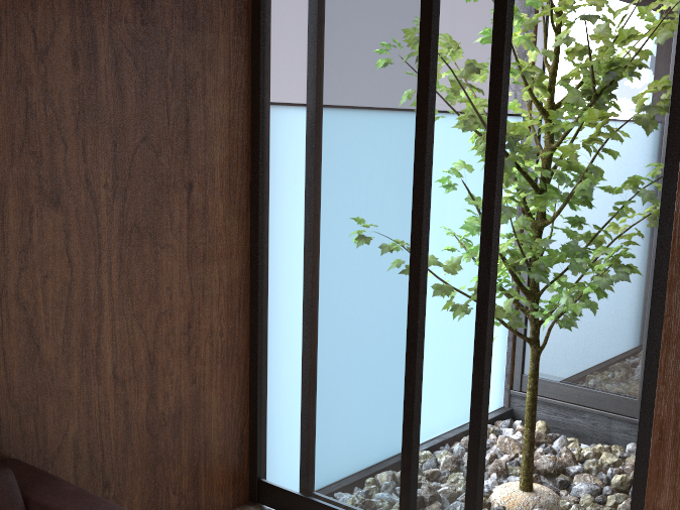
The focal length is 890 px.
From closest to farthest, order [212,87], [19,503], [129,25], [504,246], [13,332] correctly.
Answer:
1. [19,503]
2. [13,332]
3. [129,25]
4. [212,87]
5. [504,246]

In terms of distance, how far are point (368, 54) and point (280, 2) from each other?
0.43 m

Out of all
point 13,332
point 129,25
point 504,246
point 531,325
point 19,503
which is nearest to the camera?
point 19,503

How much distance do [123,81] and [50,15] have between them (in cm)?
30

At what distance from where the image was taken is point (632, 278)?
4.55 m

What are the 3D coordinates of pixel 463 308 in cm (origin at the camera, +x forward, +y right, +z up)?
(282, 39, -17)

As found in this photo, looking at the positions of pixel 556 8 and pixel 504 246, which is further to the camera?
pixel 504 246

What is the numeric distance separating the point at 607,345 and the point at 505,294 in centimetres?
107

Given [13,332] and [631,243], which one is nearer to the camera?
[13,332]

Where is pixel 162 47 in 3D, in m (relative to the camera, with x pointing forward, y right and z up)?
(2.92, -0.57, 0.66)

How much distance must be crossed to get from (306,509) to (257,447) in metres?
0.31

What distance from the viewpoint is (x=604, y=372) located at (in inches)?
185

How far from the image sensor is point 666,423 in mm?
2347

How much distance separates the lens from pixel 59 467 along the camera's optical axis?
2.79 m

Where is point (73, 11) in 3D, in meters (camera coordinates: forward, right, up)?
(2.66, -0.78, 0.71)

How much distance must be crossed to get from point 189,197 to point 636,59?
1.97 m

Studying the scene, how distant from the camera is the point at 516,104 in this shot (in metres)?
3.66

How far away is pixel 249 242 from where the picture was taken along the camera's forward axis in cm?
332

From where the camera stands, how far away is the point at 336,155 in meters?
3.04

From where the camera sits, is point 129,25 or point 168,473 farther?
point 168,473

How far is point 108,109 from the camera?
279 centimetres

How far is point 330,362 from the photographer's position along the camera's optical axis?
3145 millimetres

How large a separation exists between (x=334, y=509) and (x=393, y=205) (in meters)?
1.14
